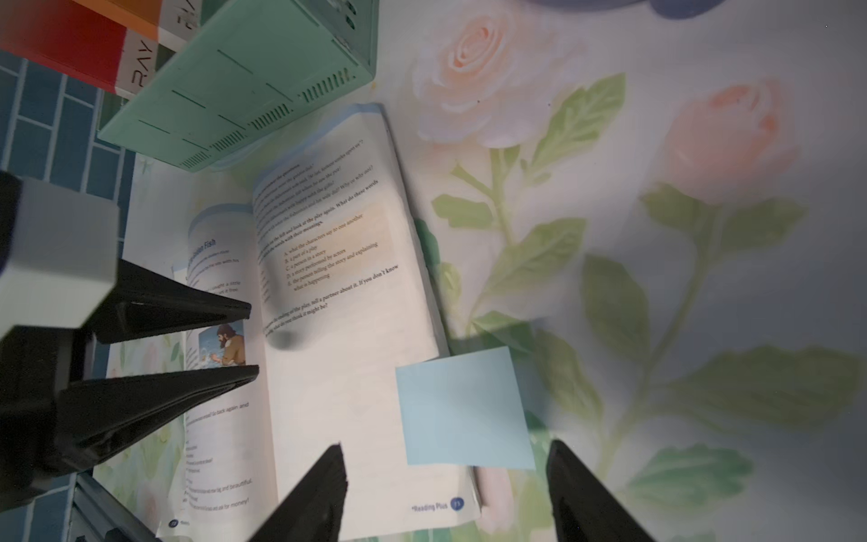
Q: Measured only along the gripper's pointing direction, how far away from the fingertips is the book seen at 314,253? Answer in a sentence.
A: Along the gripper's pointing direction, the book seen at 314,253 lies ahead of the fingertips by 153 millimetres.
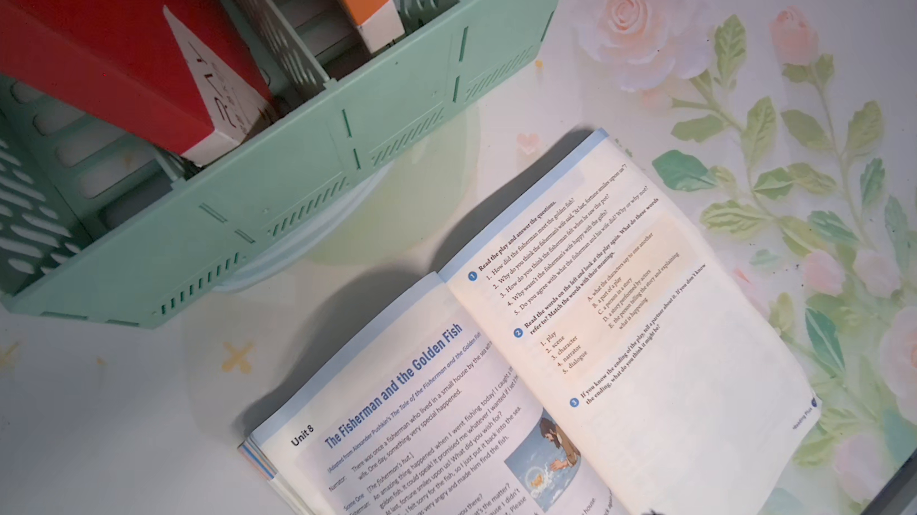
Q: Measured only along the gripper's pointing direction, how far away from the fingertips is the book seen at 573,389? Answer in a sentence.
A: Along the gripper's pointing direction, the book seen at 573,389 lies ahead of the fingertips by 141 millimetres.
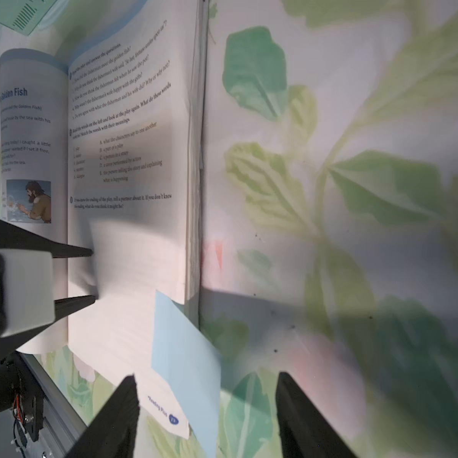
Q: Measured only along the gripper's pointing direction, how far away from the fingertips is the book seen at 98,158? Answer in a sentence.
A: Along the gripper's pointing direction, the book seen at 98,158 lies ahead of the fingertips by 153 millimetres.
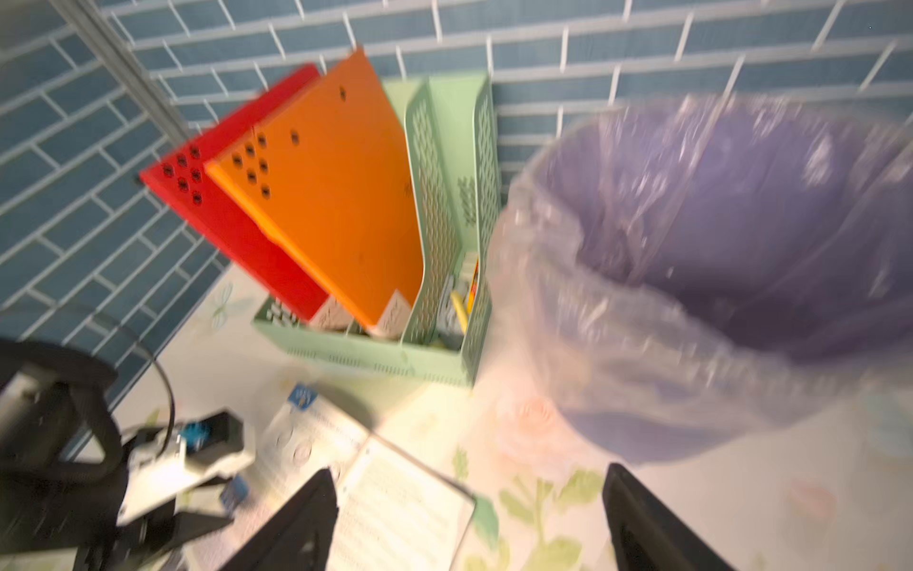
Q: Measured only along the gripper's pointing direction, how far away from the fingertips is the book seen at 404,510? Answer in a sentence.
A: Along the gripper's pointing direction, the book seen at 404,510 lies ahead of the fingertips by 167 millimetres.
